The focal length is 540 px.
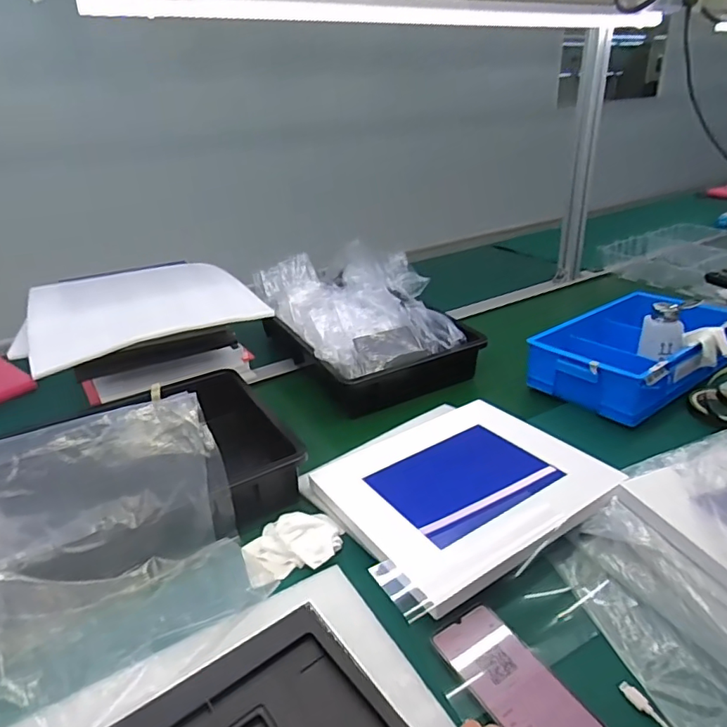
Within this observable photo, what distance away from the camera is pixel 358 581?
55.7 cm

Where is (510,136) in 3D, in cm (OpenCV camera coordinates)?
(40.5, -62.6, 147.5)

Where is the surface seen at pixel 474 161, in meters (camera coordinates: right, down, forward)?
(0.334, -0.610, 1.617)

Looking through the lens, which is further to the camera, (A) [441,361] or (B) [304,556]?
(A) [441,361]

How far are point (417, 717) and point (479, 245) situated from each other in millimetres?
1494

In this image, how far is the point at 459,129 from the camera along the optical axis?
162.7cm

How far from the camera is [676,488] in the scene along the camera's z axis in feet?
1.85

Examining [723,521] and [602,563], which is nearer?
[723,521]

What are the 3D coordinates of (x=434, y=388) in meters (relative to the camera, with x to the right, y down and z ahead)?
(0.120, 0.042, 0.903)

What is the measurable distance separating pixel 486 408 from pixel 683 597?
34.3cm

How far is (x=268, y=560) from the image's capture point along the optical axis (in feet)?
1.94

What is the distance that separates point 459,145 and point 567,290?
1.877 feet

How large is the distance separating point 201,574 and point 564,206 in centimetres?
115.5

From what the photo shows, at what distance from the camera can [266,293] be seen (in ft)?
3.48

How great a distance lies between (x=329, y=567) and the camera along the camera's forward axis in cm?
57.6

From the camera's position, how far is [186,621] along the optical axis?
0.51 meters

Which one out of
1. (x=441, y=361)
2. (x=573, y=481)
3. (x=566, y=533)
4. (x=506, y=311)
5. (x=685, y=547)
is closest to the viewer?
(x=685, y=547)

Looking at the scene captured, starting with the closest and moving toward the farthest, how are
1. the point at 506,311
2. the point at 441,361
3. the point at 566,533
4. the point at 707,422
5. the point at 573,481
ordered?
the point at 566,533 < the point at 573,481 < the point at 707,422 < the point at 441,361 < the point at 506,311

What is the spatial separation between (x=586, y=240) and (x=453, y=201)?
23.01 inches

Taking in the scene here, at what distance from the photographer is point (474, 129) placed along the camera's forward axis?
1576 millimetres

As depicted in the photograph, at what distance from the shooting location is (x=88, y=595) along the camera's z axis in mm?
547

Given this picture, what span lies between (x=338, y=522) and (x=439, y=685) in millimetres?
215

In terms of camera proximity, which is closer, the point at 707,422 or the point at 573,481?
the point at 573,481
